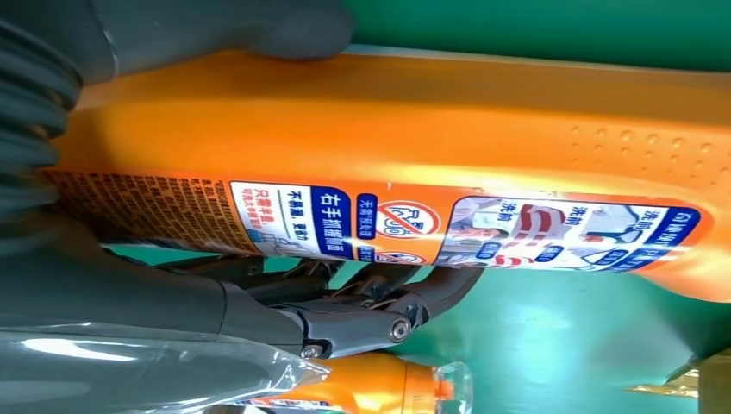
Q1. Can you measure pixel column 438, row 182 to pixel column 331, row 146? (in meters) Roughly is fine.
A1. I'd say 0.03 m.

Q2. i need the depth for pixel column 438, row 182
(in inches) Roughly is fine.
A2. Around 4 in.

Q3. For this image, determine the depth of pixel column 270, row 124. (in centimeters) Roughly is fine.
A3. Approximately 9 cm.

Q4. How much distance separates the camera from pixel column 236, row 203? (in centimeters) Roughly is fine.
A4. Maybe 10 cm.

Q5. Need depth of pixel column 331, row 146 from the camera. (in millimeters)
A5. Roughly 93 mm.

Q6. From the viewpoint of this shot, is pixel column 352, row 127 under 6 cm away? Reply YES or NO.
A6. NO

